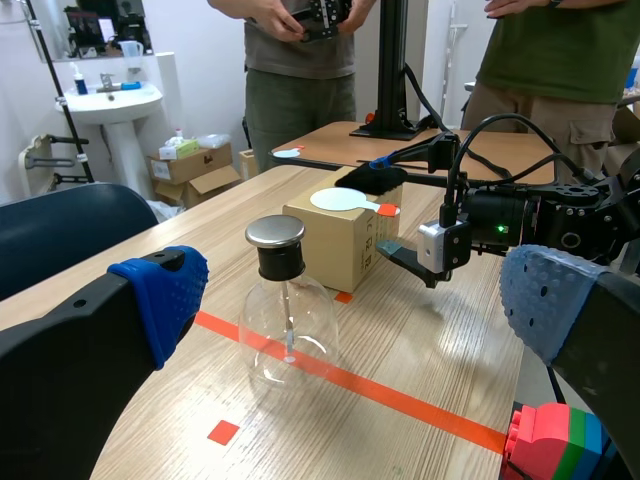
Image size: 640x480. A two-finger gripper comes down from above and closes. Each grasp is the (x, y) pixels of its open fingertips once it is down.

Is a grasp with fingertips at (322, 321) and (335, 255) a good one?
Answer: No

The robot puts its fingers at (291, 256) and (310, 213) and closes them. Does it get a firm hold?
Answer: No

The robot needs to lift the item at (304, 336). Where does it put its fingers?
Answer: [[239, 259], [314, 264]]

